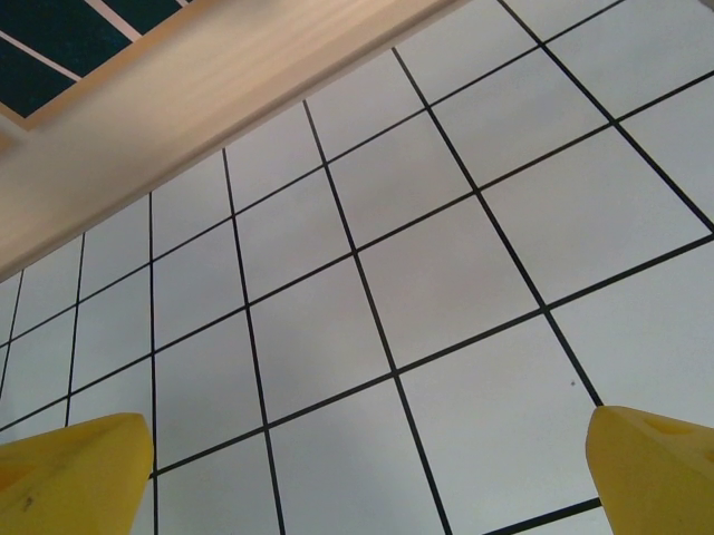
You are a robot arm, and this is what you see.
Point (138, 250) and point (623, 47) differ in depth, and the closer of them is point (623, 47).
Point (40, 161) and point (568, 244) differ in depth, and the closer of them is point (568, 244).
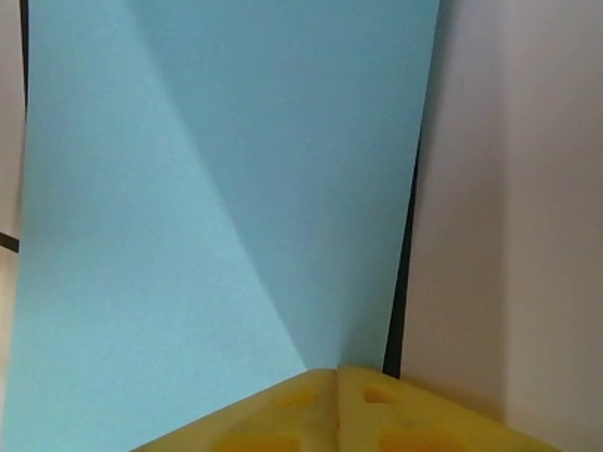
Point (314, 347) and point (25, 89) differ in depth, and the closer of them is point (314, 347).
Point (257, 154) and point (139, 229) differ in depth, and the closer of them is point (257, 154).
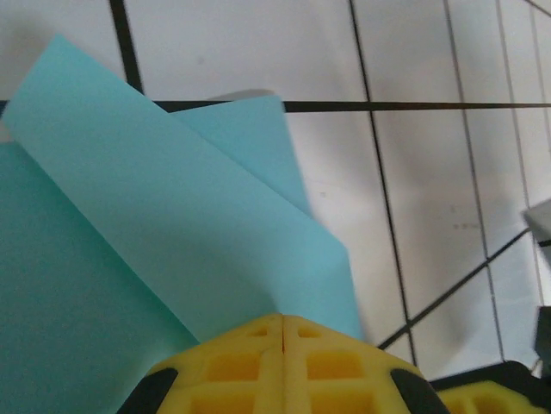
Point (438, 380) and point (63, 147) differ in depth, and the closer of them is point (63, 147).
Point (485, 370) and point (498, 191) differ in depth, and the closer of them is point (485, 370).
